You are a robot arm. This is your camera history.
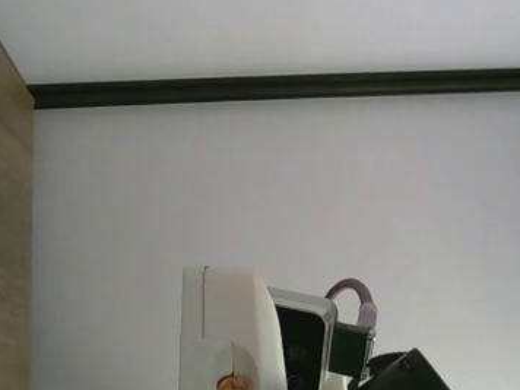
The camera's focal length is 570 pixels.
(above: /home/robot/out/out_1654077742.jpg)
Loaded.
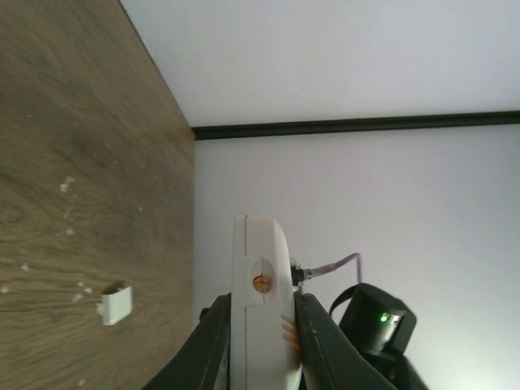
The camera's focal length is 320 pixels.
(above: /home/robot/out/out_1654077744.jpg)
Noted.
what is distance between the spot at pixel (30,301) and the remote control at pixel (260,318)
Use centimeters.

26.7 cm

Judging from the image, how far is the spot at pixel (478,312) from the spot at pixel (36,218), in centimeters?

92.4 cm

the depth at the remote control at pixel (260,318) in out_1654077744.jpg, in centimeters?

7.5 cm

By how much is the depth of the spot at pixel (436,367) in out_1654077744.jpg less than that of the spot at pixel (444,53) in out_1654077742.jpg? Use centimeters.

15.5 cm

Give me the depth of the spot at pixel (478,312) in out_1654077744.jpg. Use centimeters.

77.6 cm

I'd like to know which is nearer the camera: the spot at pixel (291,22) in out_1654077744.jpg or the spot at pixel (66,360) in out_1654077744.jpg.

The spot at pixel (66,360) in out_1654077744.jpg

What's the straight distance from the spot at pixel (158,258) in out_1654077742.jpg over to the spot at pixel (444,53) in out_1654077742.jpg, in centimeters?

53.6 cm

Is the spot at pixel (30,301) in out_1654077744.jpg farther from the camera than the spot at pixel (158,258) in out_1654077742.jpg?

No

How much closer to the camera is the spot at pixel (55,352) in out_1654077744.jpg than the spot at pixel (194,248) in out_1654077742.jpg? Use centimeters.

56.2 cm

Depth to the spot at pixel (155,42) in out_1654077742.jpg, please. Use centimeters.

79.9 cm

